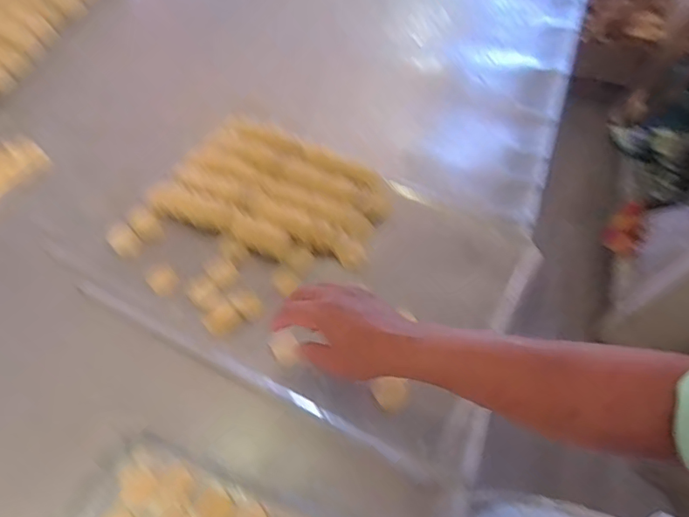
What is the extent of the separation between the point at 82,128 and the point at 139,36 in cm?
19.5

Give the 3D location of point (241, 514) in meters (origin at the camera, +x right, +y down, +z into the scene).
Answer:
(-0.091, 0.227, 0.441)

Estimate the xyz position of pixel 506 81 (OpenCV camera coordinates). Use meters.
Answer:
(0.252, -0.274, 0.854)

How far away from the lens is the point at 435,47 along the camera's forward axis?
93.7 cm

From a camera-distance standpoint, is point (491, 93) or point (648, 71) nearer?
point (491, 93)

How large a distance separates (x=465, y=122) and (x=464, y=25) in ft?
0.77

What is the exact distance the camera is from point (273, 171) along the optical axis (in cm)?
67.4

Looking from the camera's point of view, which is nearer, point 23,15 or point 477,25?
point 23,15

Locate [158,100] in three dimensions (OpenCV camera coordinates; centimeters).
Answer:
(-26.2, -21.9, 74.6)

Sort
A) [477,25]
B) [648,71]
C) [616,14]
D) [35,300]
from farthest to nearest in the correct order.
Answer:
1. [616,14]
2. [648,71]
3. [477,25]
4. [35,300]

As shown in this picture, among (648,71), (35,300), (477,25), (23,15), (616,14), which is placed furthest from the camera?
(616,14)

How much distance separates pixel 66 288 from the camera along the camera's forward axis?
0.58 meters

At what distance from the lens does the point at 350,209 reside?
2.122 ft

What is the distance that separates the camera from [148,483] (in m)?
0.44

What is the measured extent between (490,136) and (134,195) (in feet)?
1.67

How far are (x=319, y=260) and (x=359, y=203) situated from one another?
0.09 metres

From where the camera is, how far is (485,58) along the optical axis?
91.8cm

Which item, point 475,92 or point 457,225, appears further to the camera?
point 475,92

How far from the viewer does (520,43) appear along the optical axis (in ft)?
3.00

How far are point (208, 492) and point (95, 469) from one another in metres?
0.11

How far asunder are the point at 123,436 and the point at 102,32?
653 mm

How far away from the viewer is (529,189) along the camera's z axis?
0.71 m

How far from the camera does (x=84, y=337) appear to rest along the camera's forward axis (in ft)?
1.85
